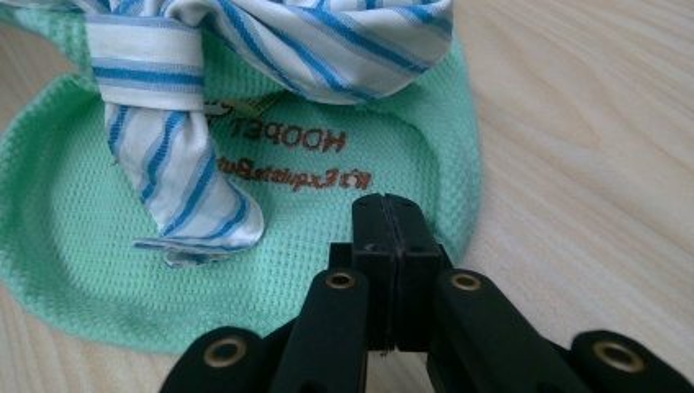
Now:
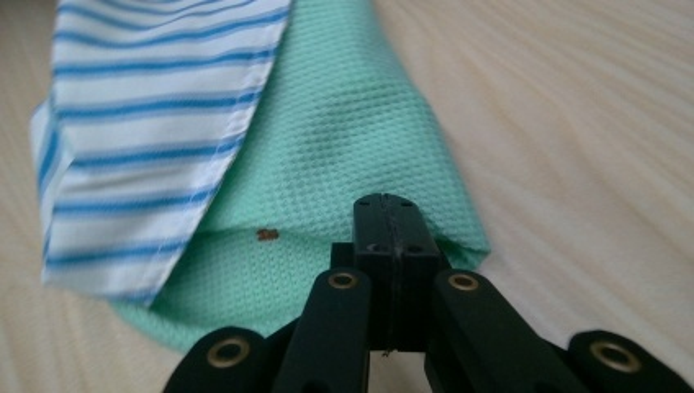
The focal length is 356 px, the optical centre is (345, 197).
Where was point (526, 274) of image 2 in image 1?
[567, 219]
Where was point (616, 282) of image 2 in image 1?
[657, 222]
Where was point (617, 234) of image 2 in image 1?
[655, 178]
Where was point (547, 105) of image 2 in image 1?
[574, 61]
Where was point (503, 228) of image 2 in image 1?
[540, 177]
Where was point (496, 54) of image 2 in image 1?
[520, 17]
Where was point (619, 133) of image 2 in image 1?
[649, 83]
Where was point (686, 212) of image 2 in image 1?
out of view
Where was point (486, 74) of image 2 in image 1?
[512, 35]
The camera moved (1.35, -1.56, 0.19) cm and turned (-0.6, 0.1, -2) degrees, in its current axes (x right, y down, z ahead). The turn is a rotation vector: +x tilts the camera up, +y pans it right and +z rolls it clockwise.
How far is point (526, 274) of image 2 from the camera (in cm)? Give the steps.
Same point in image 1: (567, 219)
Lens distortion: small
With the camera's turn undone = (567, 219) rotated by (0.6, -0.1, 2) degrees = (565, 223)
Parallax in y = 223 − 274 = -51 px
Pixels from centre = 223 − 197 = 26 px
Depth = (focal length × move down − pixels from centre × move ahead) ÷ parallax = (356 × (-1.56) − 26 × 0.19) ÷ (-51) = (-555.36 − 4.94) ÷ (-51) = -560.3 ÷ (-51) = 11.0 cm
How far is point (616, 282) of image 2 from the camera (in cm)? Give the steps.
Same point in image 1: (657, 222)
Lens distortion: small
With the camera's turn undone = (657, 222) rotated by (0.6, -0.1, 2) degrees = (655, 229)
Parallax in y = 229 − 282 = -53 px
Pixels from centre = 229 − 197 = 32 px
Depth = (focal length × move down − pixels from centre × move ahead) ÷ parallax = (356 × (-1.56) − 32 × 0.19) ÷ (-53) = (-555.36 − 6.08) ÷ (-53) = -561.44 ÷ (-53) = 10.6 cm
